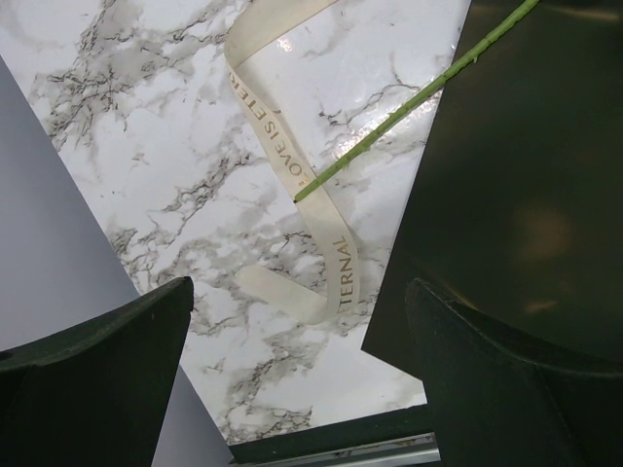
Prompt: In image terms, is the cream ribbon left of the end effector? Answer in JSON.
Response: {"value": true}

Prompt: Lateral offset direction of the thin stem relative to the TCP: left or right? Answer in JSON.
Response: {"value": "right"}

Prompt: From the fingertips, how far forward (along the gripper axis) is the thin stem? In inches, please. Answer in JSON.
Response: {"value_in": 4.9}

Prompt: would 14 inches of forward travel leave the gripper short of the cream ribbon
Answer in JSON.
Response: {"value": false}

